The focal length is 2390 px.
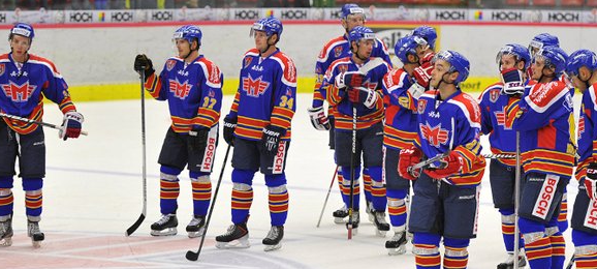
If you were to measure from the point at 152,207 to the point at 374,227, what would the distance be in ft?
6.66

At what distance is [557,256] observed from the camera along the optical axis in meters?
13.6

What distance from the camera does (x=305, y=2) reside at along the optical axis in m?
35.3

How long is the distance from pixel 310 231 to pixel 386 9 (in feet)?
61.4

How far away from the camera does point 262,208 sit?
61.7ft

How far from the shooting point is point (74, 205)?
1879 cm

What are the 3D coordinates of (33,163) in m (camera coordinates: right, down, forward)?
(-1.74, 0.19, 15.67)

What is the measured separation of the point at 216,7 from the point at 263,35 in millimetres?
18611

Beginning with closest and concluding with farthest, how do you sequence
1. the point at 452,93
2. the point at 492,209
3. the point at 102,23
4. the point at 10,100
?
the point at 452,93, the point at 10,100, the point at 492,209, the point at 102,23

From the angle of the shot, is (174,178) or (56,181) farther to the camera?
(56,181)

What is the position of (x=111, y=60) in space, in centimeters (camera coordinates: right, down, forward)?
(-255, -100, 3250)

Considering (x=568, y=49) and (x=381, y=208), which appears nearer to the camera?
(x=381, y=208)

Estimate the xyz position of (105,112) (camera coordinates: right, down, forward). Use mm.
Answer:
(-2452, -283, 30405)

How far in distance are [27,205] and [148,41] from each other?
17.3 meters

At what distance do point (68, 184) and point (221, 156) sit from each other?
373cm

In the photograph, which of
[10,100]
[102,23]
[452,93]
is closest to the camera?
[452,93]

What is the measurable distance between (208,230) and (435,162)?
215 inches

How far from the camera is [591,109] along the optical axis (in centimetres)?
1221

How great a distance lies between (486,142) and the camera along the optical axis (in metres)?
26.1

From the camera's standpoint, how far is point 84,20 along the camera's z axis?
31940mm

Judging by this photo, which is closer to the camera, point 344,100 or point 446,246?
point 446,246

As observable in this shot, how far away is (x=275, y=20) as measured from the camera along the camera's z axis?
53.3ft

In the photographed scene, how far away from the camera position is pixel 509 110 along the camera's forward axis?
1345 cm
